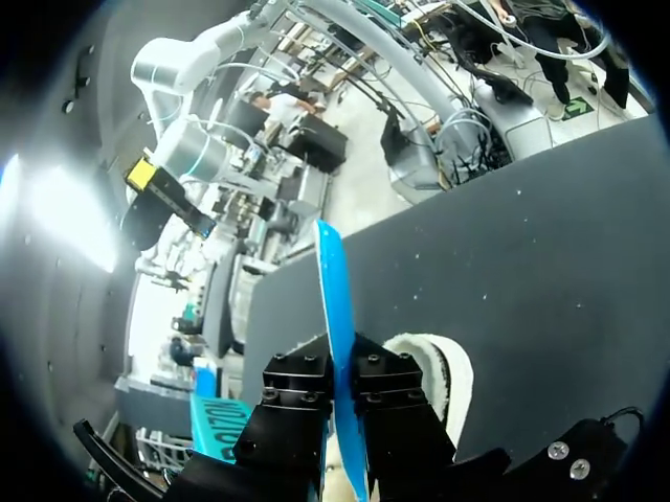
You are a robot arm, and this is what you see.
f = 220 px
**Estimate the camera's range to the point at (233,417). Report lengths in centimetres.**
about 35.2 cm

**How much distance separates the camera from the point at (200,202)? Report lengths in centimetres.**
about 152.5 cm

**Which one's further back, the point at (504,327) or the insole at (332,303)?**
the point at (504,327)

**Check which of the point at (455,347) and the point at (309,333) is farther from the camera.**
the point at (309,333)

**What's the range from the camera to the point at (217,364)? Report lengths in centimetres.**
about 101.0 cm

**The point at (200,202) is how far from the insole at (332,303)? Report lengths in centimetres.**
about 190.9 cm

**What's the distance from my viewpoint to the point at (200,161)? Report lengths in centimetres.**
about 35.3 cm

